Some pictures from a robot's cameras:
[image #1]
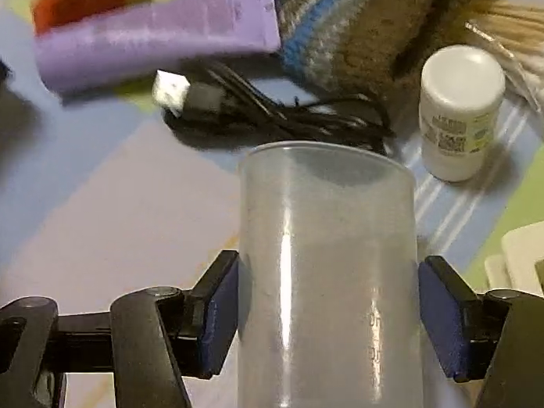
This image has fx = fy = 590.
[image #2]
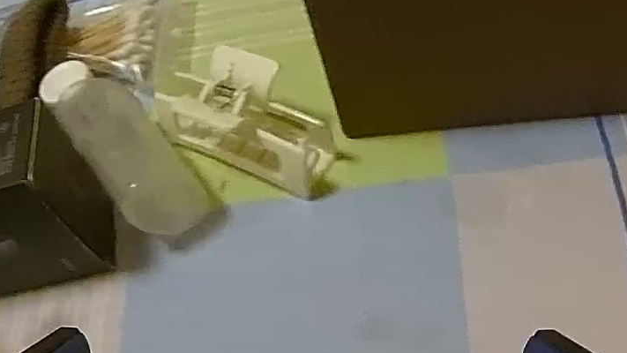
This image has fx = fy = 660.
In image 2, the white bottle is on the left.
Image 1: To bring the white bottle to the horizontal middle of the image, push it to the left.
